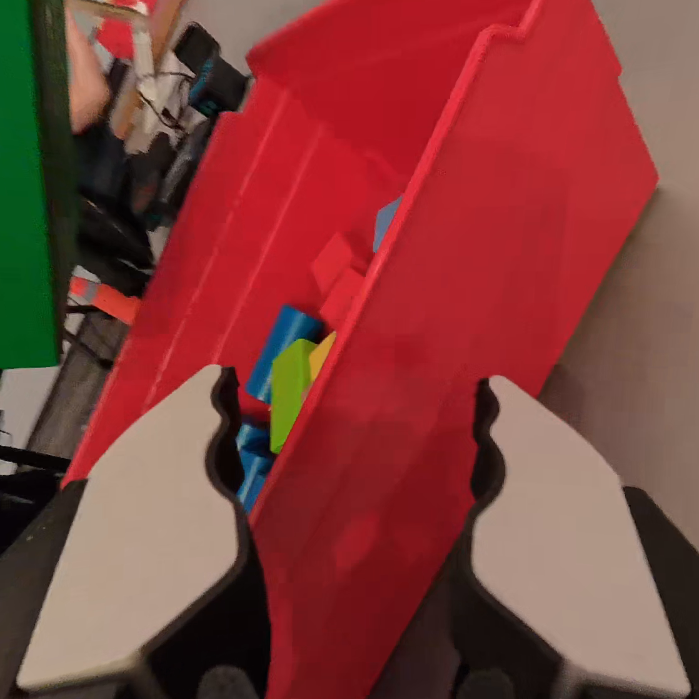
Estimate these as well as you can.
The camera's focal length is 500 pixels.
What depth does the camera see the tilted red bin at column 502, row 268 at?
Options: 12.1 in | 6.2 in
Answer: 6.2 in
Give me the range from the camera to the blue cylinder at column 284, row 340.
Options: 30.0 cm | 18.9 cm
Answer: 30.0 cm
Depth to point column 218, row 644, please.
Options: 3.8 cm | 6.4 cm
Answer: 6.4 cm
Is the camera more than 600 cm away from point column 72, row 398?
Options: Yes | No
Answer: No
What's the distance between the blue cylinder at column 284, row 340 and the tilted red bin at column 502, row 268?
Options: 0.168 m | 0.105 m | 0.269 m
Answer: 0.168 m
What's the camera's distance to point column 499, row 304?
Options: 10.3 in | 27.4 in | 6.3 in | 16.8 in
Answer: 6.3 in
